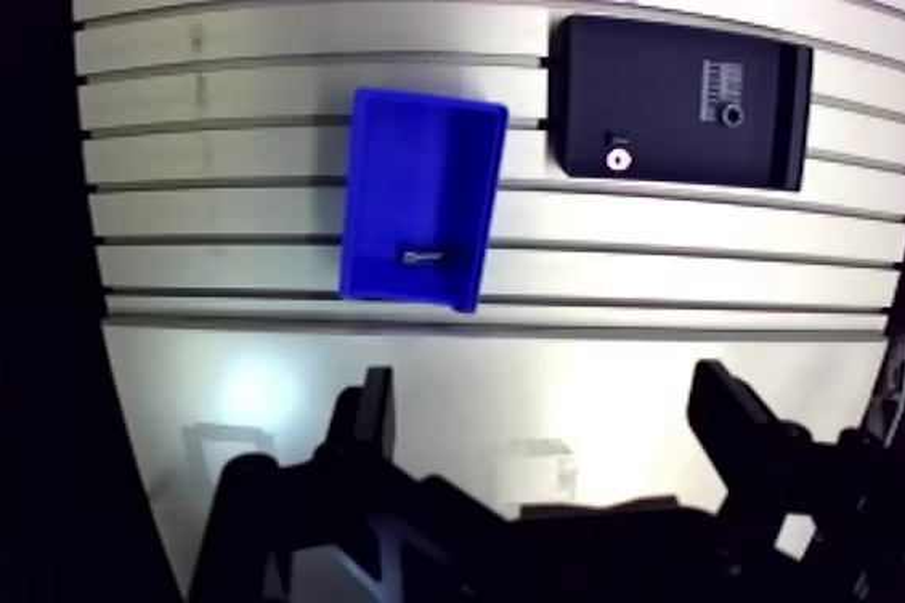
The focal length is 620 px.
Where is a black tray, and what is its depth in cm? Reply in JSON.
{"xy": [650, 71], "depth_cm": 43.7}
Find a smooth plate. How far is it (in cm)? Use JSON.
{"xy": [562, 377], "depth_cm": 54.3}
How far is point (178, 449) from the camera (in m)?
0.585
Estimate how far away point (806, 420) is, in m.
0.558
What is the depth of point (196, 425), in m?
0.572
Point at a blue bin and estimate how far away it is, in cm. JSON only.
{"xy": [409, 167], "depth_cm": 47.6}
